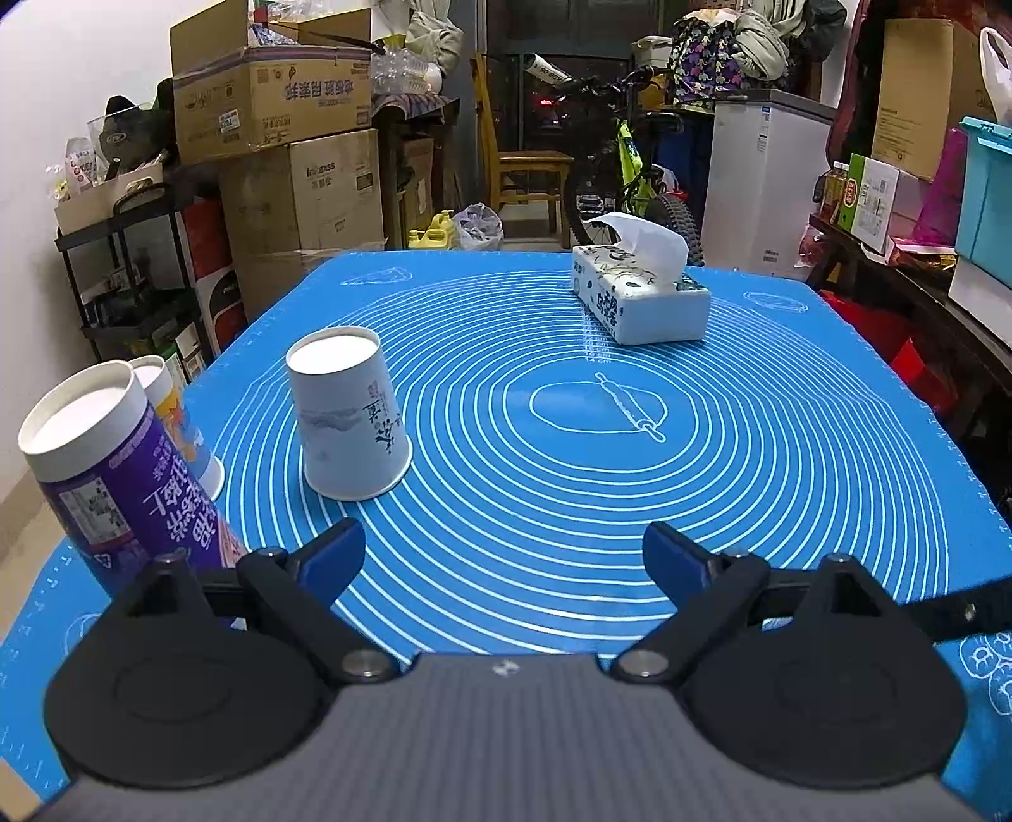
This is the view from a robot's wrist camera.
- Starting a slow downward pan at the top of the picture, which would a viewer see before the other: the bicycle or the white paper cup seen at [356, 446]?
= the bicycle
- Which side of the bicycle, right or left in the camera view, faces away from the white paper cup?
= right
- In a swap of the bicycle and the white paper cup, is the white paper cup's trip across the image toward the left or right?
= right
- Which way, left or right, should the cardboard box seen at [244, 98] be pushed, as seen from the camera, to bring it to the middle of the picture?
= right
